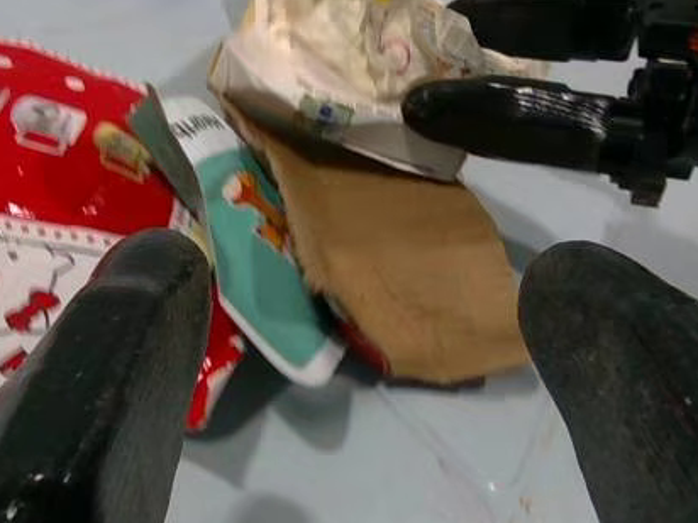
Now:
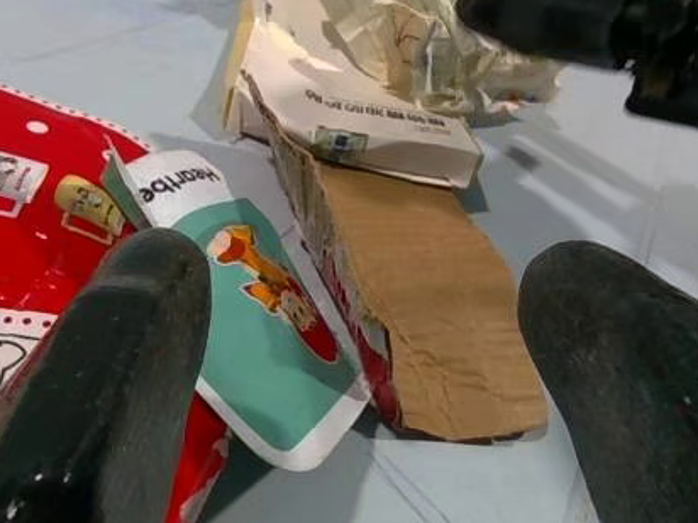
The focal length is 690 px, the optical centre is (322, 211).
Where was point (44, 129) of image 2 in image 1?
[81, 85]
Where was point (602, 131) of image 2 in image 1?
hidden
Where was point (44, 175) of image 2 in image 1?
[83, 122]
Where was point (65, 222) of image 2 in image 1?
[103, 161]
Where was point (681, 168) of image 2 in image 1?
hidden
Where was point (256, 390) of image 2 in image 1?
[269, 300]
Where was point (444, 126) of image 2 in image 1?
hidden
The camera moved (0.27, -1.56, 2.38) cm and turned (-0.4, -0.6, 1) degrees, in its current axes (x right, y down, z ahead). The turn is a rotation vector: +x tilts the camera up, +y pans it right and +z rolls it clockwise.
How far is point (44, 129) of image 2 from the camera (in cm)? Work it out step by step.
Match in image 1: (81, 85)
Lens distortion: small
With the camera's turn undone = (81, 85) rotated by (0.4, 0.6, -1) degrees = (87, 85)
Shift in y = 85 − 129 = -44 px
Pixels from centre = 85 − 211 = -126 px
Depth = (focal length × move down − pixels from centre × move ahead) / shift = (690 × (-1.56) − (-126) × 2.38) / (-44) = (-1076.4 − (-299.88)) / (-44) = -776.52 / (-44) = 17.6 cm
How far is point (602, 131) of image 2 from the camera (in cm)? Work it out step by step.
Match in image 1: hidden, so can't triangulate
Depth ≈ 37.1 cm
